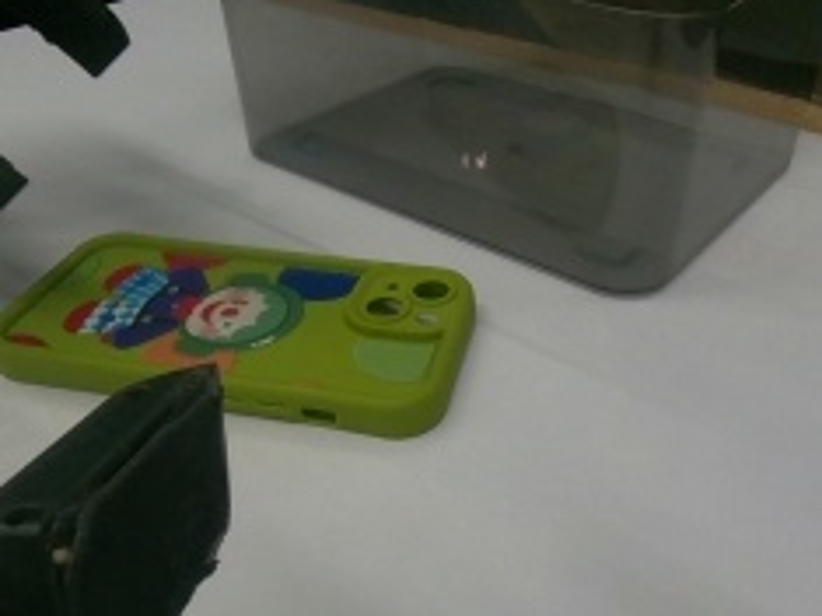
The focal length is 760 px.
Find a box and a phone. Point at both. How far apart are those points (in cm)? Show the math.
Box: pixel (494, 85), depth ≈ 26.1 cm
Phone: pixel (330, 334), depth ≈ 24.6 cm
Gap in the image plane ≈ 10.2 cm
Depth gap = 26.1 - 24.6 = 1.5 cm
Straight-line distance = sqrt(gap in the image plane^2 + depth gap^2) = sqrt(10.2^2 + 1.5^2) = 10.3 cm
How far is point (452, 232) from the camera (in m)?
0.314
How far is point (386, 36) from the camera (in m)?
0.281
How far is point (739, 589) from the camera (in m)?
0.185
